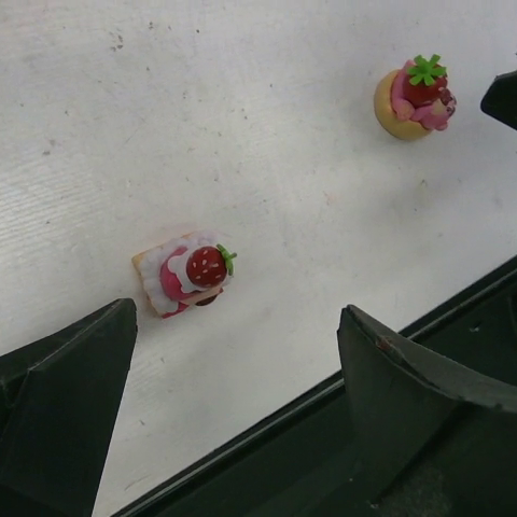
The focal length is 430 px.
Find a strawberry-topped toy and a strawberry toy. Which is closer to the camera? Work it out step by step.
Strawberry-topped toy: pixel (185, 271), depth ≈ 21.3 cm
Strawberry toy: pixel (425, 83), depth ≈ 29.9 cm
Comparison: 21.3 < 29.9
Closer to the camera: strawberry-topped toy
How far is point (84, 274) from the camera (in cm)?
24.9
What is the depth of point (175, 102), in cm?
27.4
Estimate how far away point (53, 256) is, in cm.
24.2
